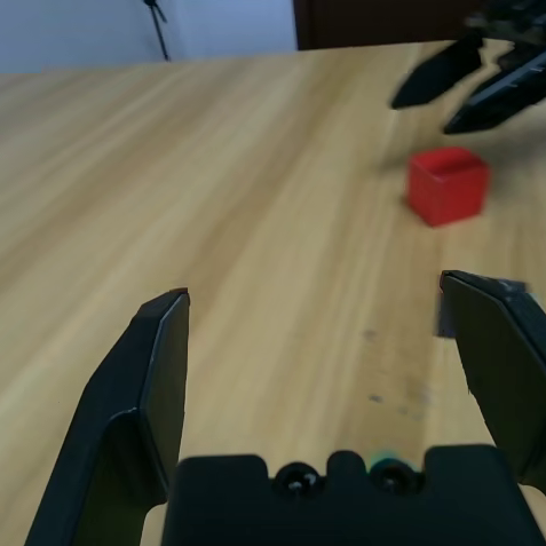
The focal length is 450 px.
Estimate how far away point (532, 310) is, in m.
0.091
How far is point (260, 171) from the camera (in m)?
0.420
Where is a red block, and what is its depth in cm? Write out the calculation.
Location: (448, 177)
Edge pixels: (439, 149), (457, 220)
Span in pixels = √((457 - 439)² + (220 - 149)²) = 73 px
True span ≈ 5.2 cm
Distance = focal length · true span / span in pixels = 450 · 5.2 / 73 = 32.1 cm
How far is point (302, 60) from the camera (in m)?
0.679
